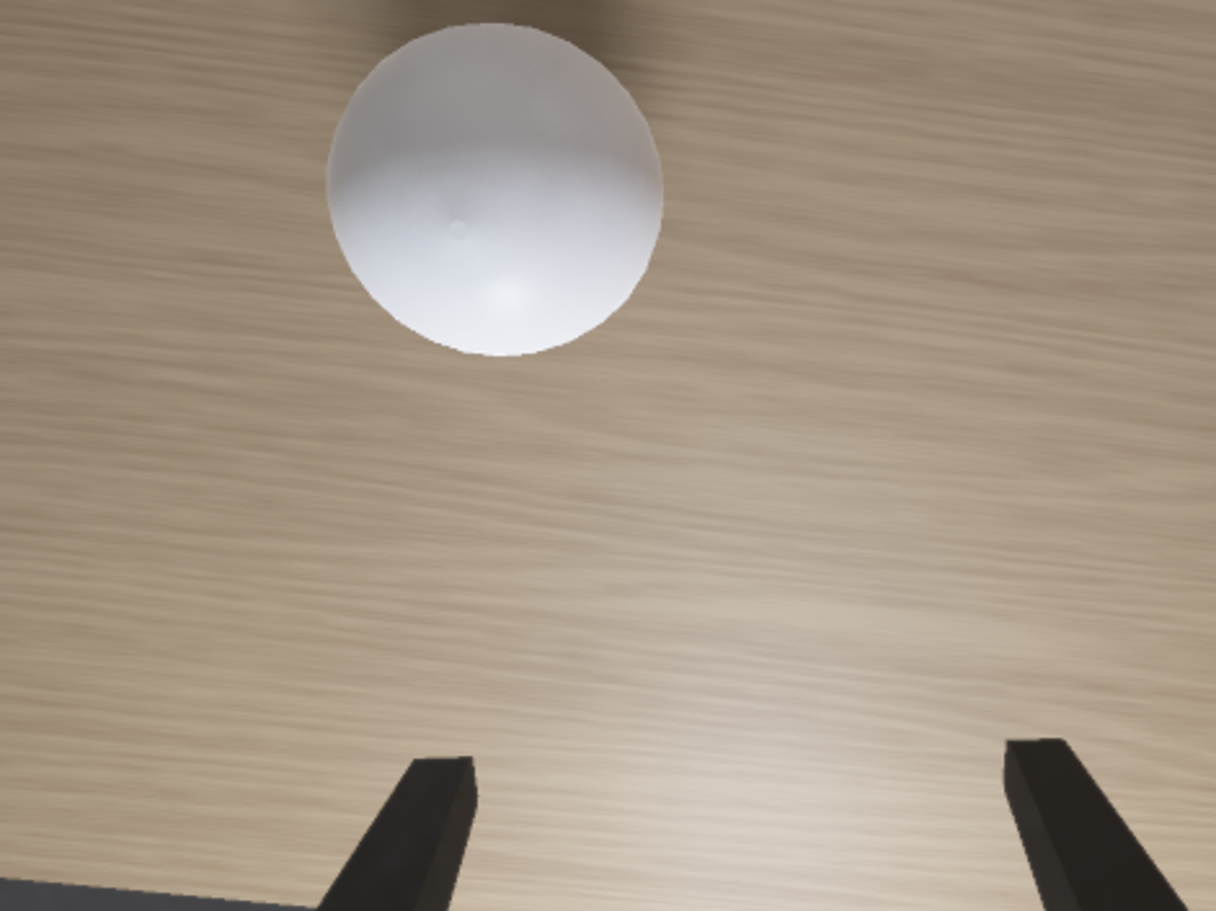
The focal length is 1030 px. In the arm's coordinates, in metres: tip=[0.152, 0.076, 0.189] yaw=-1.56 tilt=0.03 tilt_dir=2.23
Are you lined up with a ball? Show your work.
Ball: pixel (494, 189)
Where the gripper would land: (746, 327)
Error right in the image ~ -0.046 m
Error up in the image ~ 0.052 m
Image right, in the arm's axes = (cos(yaw), sin(yaw)) = (cos(-1.56), sin(-1.56)) = (0.011, -1.000)
Image up, in the arm's axes = (-sin(yaw), cos(yaw)) = (1.000, 0.011)
Move = error right * image right + error up * image up = -0.046 * (0.011, -1.000) + 0.052 * (1.000, 0.011) = (0.051, 0.047) m
Goal = tip + move = (0.152, 0.076) + (0.051, 0.047) = (0.203, 0.123) m
Distance to move = sqrt(0.051**2 + 0.047**2) = 0.069 m
Lined up (within 0.02 m)? 0.069 >= 0.02, so no
